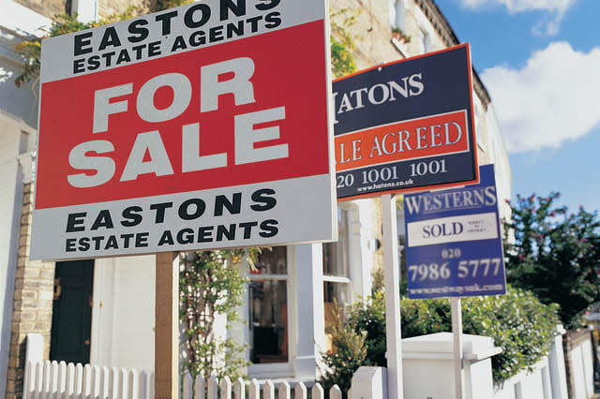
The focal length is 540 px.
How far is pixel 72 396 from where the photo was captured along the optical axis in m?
4.18

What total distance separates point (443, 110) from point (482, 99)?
15829 mm

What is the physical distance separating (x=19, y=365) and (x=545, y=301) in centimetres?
957

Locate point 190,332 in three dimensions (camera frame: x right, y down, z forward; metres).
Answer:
(-1.14, 1.38, 5.66)

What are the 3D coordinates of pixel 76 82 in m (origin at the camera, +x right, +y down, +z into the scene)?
(-1.01, -0.53, 2.45)

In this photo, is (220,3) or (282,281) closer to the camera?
(220,3)

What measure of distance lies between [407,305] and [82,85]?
4.91 meters

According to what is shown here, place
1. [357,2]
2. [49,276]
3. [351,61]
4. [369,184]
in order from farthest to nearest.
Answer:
[357,2] → [351,61] → [49,276] → [369,184]

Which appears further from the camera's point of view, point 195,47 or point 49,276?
point 49,276

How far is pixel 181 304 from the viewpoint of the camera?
5.80 m

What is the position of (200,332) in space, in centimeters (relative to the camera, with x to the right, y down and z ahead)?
(-107, 142, 580)

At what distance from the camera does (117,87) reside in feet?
7.75

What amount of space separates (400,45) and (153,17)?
10003 millimetres

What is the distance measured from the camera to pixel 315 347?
693 cm

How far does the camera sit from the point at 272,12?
7.18 feet

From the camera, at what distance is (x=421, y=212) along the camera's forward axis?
5.14 m

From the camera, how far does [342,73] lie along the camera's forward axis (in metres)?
7.71

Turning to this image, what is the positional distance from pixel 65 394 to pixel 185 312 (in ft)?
5.51

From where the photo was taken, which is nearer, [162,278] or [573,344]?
[162,278]

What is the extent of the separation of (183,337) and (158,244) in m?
3.98

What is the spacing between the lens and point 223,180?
210 cm

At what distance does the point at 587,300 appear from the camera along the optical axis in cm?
1104

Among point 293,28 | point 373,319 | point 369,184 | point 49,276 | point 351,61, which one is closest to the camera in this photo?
point 293,28
